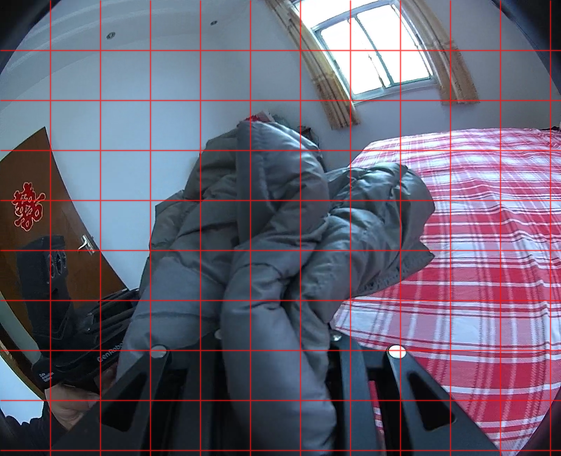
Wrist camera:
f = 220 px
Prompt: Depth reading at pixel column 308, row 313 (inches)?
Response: ~3 inches.

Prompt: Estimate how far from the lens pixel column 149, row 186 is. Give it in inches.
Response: ~62 inches.

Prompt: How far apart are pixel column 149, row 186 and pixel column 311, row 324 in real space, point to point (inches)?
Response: ~76 inches.

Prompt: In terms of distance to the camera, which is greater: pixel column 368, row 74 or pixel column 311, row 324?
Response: Pixel column 368, row 74.

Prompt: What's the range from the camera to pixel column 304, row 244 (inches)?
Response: ~4 inches.

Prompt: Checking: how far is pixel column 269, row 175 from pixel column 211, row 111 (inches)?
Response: ~95 inches.

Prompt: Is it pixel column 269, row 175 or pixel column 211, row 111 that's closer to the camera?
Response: Pixel column 269, row 175.

